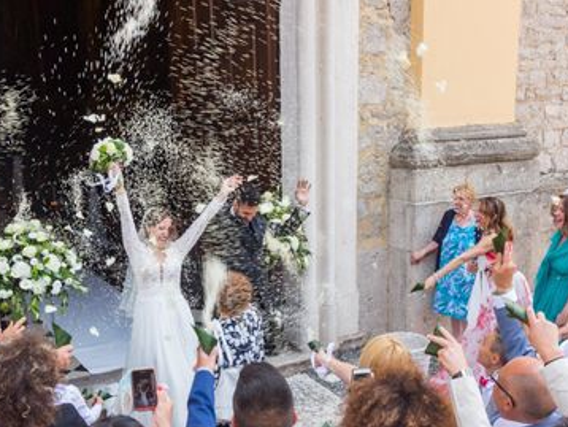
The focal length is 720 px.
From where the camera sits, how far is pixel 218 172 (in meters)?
7.60

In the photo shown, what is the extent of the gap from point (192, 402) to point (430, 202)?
453 centimetres

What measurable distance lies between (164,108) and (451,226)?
4814mm

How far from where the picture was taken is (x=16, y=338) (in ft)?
8.59

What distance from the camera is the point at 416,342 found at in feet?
13.8

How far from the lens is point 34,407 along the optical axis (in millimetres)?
2332

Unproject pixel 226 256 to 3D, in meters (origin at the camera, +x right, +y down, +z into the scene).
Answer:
(-0.52, 0.39, 6.42)

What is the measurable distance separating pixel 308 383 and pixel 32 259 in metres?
2.65

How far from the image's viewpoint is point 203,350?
8.76 ft

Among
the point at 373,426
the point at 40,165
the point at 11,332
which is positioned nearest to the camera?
the point at 373,426

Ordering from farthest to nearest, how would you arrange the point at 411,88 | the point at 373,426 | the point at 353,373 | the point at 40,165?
the point at 40,165 > the point at 411,88 > the point at 353,373 > the point at 373,426

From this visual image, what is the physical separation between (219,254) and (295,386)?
141 centimetres

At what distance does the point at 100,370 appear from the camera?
596cm

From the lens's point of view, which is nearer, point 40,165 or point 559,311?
point 559,311

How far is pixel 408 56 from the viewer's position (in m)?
6.56

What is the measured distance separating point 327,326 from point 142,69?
5256mm

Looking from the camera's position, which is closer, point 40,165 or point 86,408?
point 86,408

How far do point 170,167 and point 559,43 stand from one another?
4491mm

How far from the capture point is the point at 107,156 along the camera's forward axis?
4.85 metres

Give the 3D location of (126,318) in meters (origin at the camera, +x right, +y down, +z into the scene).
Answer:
(-1.62, 1.08, 7.29)

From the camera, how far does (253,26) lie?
668 cm

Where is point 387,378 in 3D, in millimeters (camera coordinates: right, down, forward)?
(347, 551, 2351)
